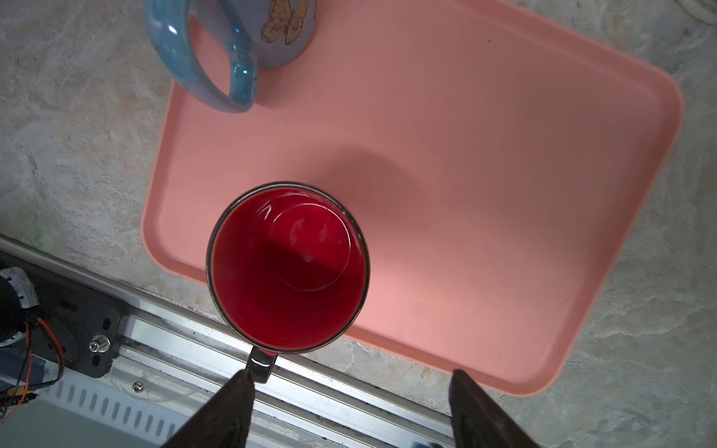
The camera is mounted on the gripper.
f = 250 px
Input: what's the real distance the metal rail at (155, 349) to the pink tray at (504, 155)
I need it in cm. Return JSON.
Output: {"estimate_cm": 36.1}
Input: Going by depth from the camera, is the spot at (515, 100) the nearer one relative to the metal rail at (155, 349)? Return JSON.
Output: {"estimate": true}
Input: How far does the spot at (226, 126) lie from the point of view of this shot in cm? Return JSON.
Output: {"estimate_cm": 20.9}
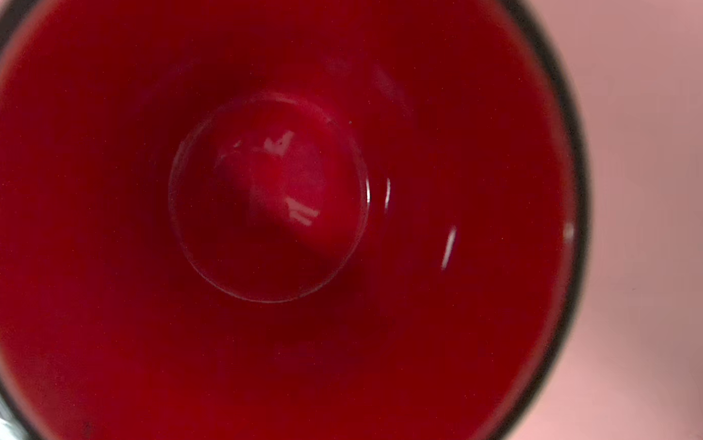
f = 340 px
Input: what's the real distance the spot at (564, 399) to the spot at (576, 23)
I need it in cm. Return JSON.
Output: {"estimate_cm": 14.7}
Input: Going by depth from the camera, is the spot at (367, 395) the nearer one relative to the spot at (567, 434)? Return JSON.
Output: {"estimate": true}
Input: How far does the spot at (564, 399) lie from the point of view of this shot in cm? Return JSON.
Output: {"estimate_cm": 17.7}
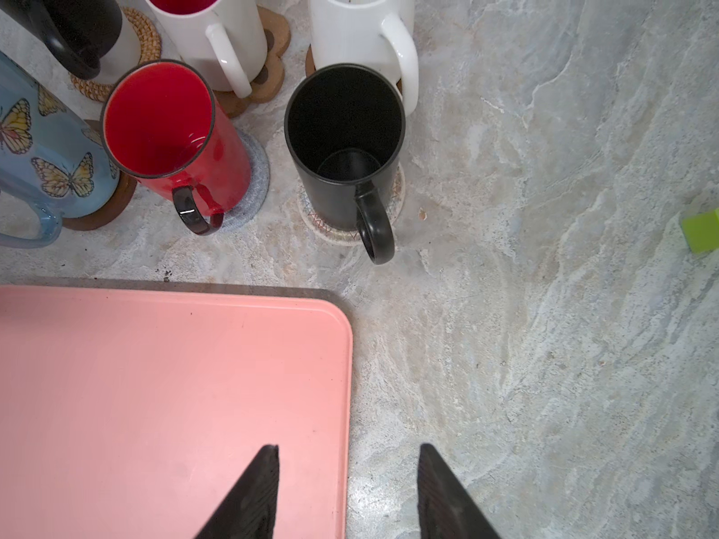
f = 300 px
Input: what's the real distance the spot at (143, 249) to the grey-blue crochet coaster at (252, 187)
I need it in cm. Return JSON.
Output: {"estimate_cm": 12.8}
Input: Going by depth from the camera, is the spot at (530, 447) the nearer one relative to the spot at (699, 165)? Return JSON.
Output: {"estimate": true}
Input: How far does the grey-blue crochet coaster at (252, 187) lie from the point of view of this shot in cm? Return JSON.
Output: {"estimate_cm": 30.3}
